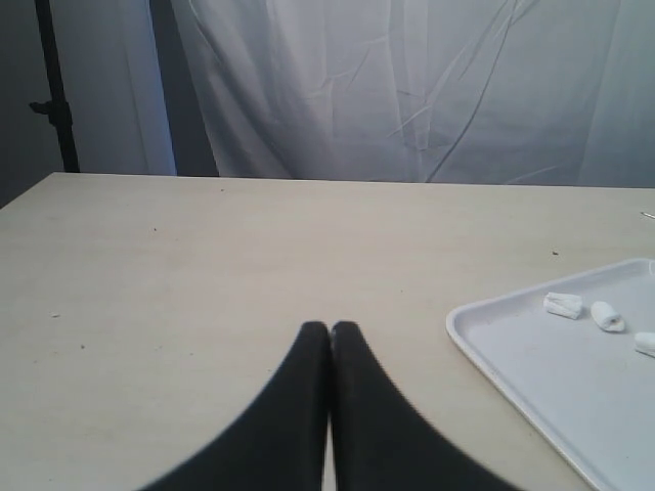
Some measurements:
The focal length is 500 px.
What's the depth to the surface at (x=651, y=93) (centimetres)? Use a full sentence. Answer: Looking through the camera, the surface at (x=651, y=93) is about 72.5 centimeters away.
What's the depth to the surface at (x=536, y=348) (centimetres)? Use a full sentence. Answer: Looking through the camera, the surface at (x=536, y=348) is about 39.4 centimeters away.
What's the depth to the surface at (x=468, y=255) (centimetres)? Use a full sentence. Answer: Looking through the camera, the surface at (x=468, y=255) is about 52.2 centimeters away.
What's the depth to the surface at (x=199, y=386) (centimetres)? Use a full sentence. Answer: Looking through the camera, the surface at (x=199, y=386) is about 36.1 centimeters away.
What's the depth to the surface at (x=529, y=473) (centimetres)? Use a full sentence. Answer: Looking through the camera, the surface at (x=529, y=473) is about 30.3 centimeters away.
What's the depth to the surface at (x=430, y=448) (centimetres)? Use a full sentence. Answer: Looking through the camera, the surface at (x=430, y=448) is about 6.9 centimeters away.
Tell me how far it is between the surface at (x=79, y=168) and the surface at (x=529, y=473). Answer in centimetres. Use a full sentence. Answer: Measured in 3D, the distance from the surface at (x=79, y=168) to the surface at (x=529, y=473) is 71.2 centimeters.
